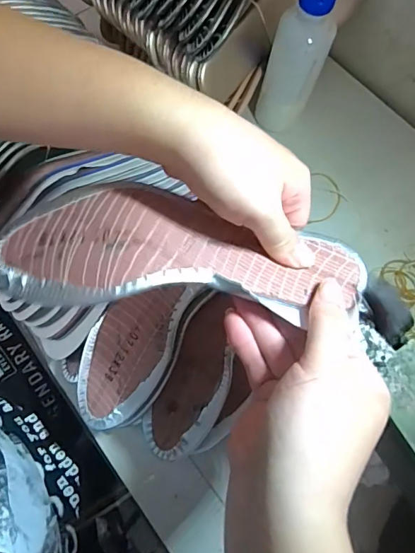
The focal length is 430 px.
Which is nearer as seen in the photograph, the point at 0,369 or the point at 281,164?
the point at 281,164

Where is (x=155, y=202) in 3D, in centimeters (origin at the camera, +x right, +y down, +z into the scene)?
(-3.3, -4.7, 26.5)

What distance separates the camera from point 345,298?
10.83 inches

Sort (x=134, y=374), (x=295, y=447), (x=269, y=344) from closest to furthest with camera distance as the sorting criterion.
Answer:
(x=295, y=447), (x=269, y=344), (x=134, y=374)

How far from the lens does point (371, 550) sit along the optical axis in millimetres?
400

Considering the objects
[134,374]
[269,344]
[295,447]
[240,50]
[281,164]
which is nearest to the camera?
[295,447]

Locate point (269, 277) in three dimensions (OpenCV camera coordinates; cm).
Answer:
(3.8, 0.0, 27.2)

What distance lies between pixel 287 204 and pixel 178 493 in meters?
0.298

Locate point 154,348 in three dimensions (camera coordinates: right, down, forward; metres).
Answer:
(-0.048, 0.062, 0.381)

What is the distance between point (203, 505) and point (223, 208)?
30.1 centimetres

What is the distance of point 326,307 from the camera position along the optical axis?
256mm

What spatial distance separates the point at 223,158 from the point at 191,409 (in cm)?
24.8

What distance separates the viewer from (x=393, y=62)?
52.5cm

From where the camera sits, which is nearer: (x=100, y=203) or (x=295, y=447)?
(x=295, y=447)

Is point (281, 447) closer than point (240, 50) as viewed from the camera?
Yes

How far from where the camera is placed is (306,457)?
0.206 meters

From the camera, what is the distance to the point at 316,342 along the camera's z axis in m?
0.240

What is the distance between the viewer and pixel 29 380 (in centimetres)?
48.2

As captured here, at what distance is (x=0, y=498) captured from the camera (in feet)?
0.843

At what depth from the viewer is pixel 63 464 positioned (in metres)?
0.434

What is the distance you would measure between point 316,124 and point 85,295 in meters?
0.408

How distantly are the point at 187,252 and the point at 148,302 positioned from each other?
0.505ft

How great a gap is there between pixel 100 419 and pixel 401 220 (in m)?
0.395
